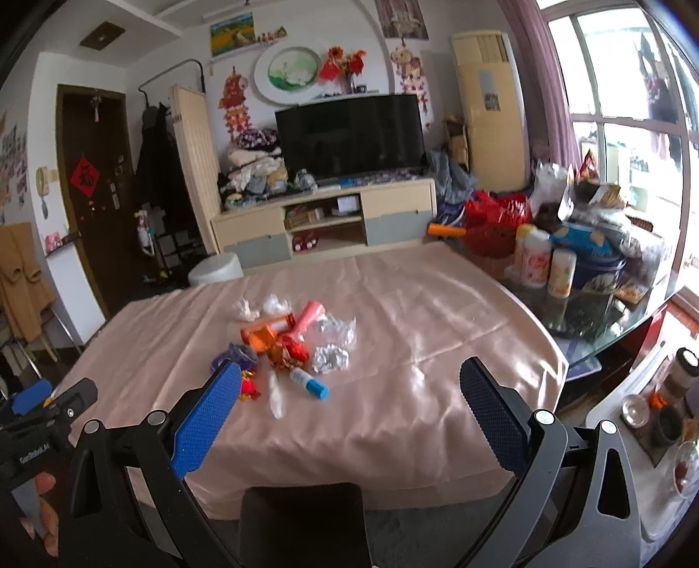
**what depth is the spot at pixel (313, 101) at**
1.70 m

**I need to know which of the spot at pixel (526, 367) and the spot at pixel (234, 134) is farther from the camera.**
The spot at pixel (234, 134)

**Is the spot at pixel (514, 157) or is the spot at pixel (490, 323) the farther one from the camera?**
The spot at pixel (514, 157)

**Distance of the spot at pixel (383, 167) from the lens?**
1.86 m

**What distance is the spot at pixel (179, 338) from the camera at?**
0.47 m

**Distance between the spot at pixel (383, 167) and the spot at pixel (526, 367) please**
1.87 m

